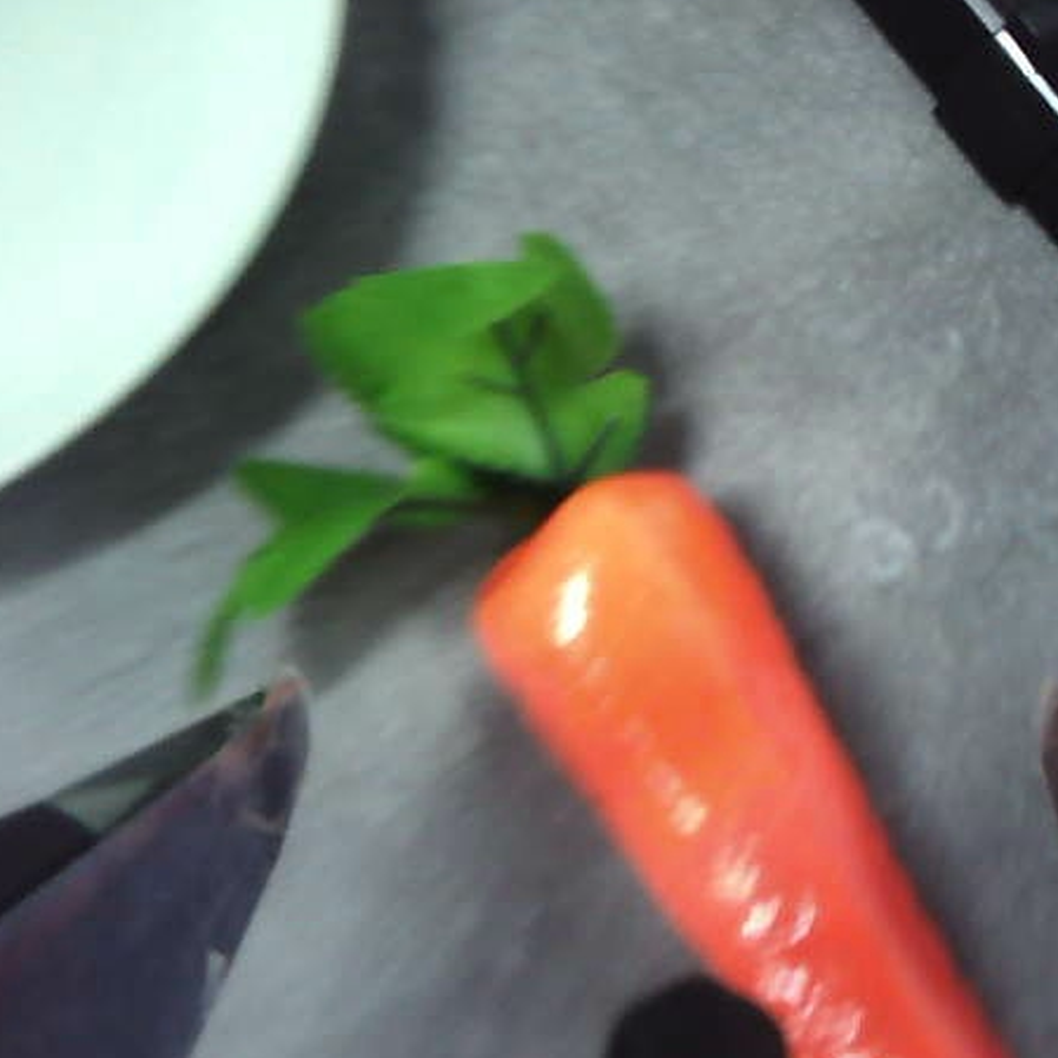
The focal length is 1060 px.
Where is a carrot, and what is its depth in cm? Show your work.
Location: (698, 766)
Edge pixels: (641, 876), (845, 749)
Size in the image = sqrt((845 - 641)^2 + (876 - 749)^2) = 240 px
True size: about 3.4 cm
Distance from the camera = focal length * true size / size in the image = 1060 * 3.4 / 240 = 15.0 cm
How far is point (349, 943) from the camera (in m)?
0.163
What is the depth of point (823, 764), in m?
0.149
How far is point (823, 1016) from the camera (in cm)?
14.6
